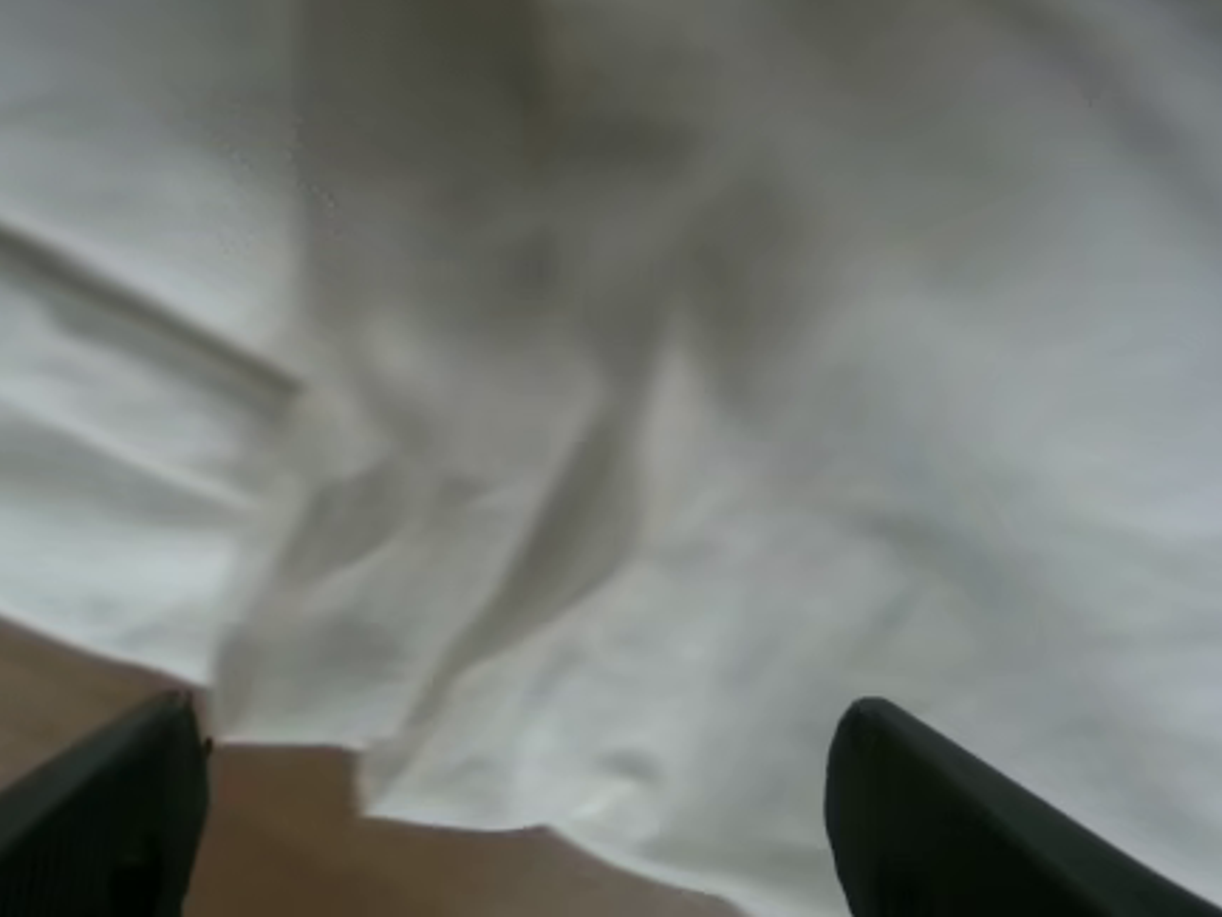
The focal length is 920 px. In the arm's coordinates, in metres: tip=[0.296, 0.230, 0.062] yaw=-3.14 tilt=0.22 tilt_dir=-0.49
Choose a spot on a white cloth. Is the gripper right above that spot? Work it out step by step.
White cloth: at (816, 352)
Going straight down, the gripper lands at: (597, 474)
Error right in the image ≈ 0.035 m
Error up in the image ≈ 0.025 m
Image right, in the arm's axes = (cos(yaw), sin(yaw)) = (cos(-3.14), sin(-3.14)) = (-1.000, -0.002)
Image up, in the arm's axes = (-sin(yaw), cos(yaw)) = (0.002, -1.000)
Move = error right * image right + error up * image up = 0.035 * (-1.000, -0.002) + 0.025 * (0.002, -1.000) = (-0.035, -0.025) m
New position = tip + move = (0.296, 0.230) + (-0.035, -0.025) = (0.261, 0.205) m
Length of the move = sqrt((-0.035)^2 + (-0.025)^2) = 0.043 m
Lined up (within 0.02 m)? 0.043 >= 0.02, so no
